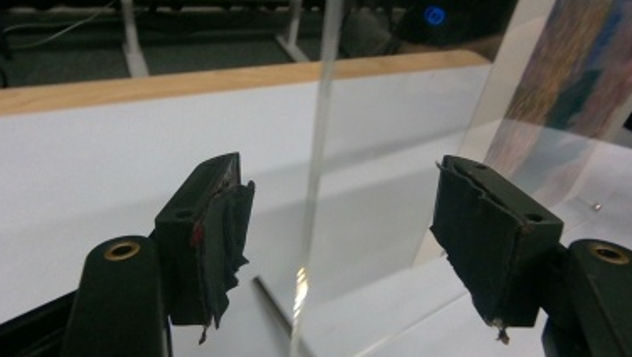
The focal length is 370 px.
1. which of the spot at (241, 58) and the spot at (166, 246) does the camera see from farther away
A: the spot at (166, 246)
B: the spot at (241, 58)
B
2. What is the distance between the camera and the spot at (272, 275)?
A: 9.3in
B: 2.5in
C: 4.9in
A
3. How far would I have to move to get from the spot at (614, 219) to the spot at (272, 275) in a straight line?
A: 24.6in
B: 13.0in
B
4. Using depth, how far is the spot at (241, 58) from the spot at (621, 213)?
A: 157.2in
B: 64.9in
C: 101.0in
B
